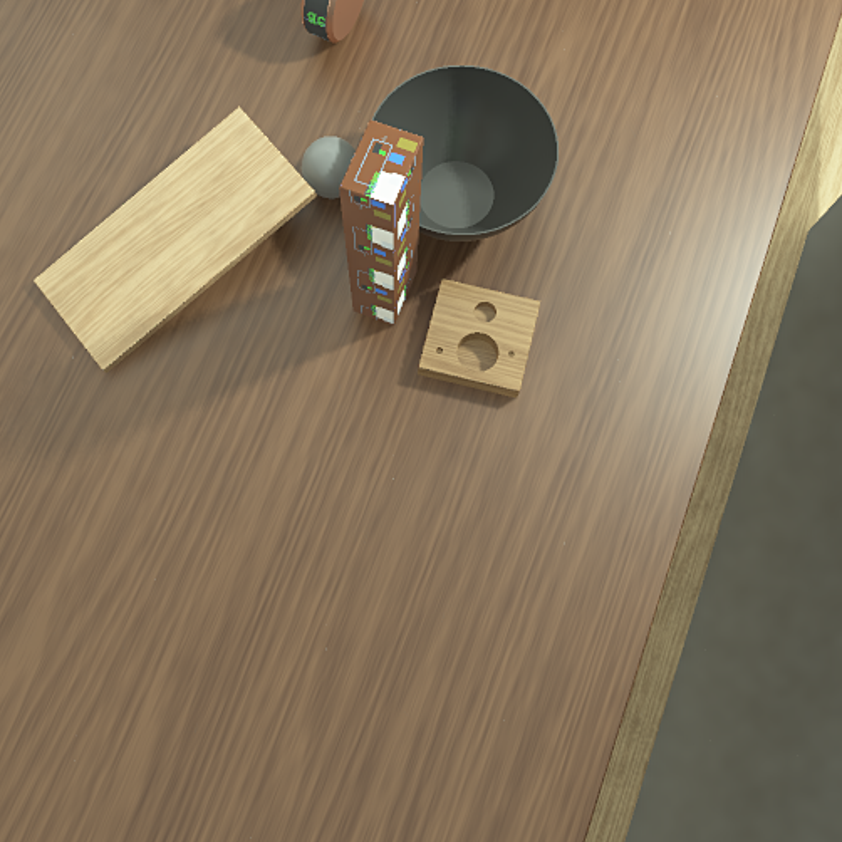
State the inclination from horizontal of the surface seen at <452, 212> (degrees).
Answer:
0
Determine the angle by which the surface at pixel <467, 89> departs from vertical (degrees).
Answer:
24
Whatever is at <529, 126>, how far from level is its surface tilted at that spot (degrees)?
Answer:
64
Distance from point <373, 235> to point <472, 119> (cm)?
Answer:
25.1
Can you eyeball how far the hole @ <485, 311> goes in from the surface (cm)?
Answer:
0.9
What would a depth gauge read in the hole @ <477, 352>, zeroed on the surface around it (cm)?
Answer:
1.7
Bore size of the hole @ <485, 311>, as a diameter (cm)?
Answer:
2.1
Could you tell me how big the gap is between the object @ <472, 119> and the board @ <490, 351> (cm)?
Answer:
3.5
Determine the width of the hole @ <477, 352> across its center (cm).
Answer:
3.9
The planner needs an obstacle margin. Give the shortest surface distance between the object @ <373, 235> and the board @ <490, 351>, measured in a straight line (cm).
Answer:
2.7
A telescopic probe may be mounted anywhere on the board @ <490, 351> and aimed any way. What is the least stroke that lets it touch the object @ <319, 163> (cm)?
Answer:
12.5
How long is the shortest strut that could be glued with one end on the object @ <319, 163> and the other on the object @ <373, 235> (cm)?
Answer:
6.3
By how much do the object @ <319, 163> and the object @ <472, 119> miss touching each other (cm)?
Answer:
2.2
